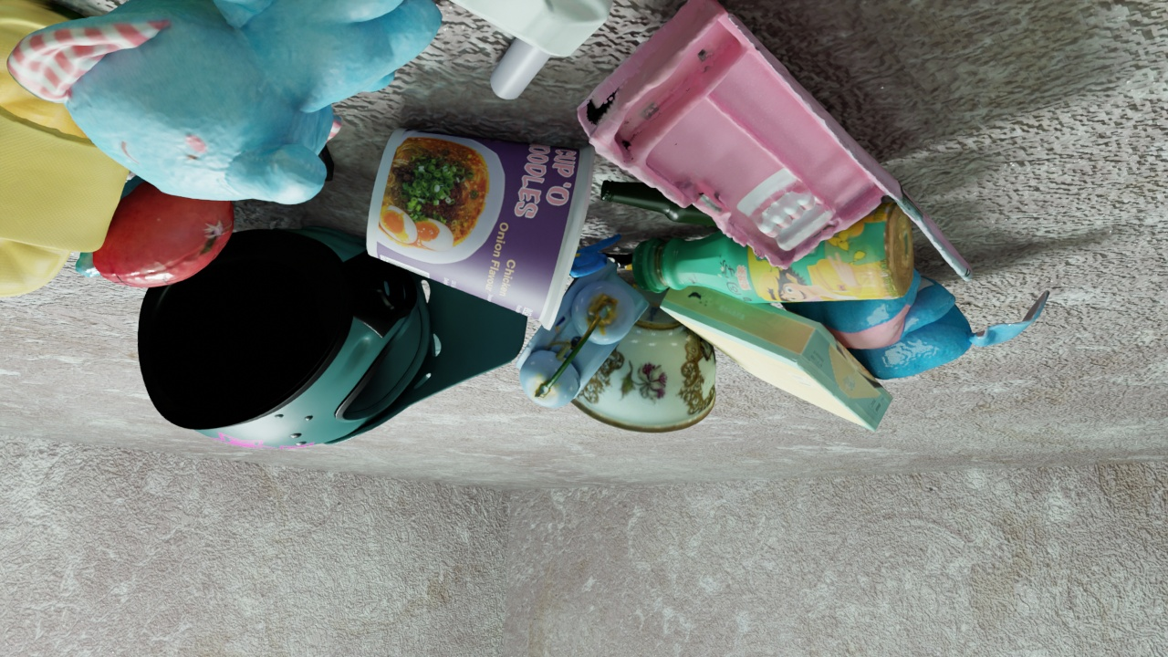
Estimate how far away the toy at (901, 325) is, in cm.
71.3
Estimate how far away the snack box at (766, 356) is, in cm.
73.9
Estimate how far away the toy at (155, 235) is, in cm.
57.6
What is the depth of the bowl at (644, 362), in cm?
80.6
